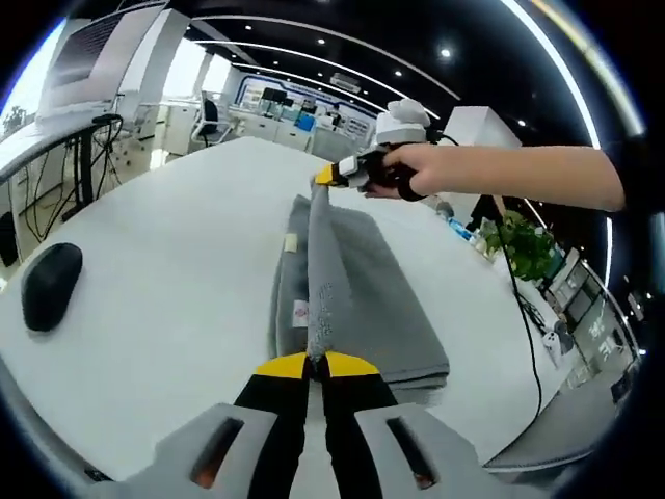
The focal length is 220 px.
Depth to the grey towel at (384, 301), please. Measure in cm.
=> 25.0
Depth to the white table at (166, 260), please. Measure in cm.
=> 18.1
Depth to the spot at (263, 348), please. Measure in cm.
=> 15.7
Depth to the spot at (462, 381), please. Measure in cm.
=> 19.4
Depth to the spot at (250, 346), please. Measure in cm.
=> 15.4
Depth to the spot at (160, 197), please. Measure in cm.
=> 25.9
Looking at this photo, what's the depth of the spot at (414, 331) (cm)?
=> 22.0
